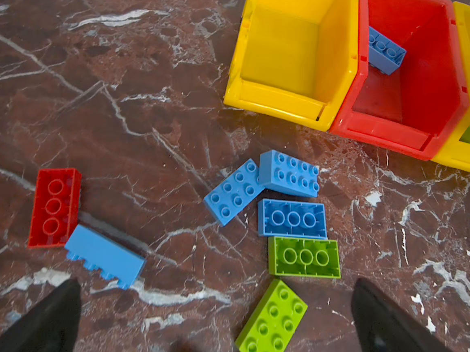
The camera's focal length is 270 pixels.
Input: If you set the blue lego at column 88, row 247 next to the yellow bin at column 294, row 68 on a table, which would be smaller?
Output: the blue lego
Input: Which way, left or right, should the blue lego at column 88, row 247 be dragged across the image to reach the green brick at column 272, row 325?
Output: right
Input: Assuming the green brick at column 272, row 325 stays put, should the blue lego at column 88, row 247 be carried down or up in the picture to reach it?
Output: down
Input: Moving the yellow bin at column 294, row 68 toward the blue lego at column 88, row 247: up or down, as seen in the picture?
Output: down
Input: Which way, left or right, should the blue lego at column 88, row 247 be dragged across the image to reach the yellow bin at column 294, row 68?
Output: right
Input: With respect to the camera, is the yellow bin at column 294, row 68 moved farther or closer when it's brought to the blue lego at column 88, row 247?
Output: closer
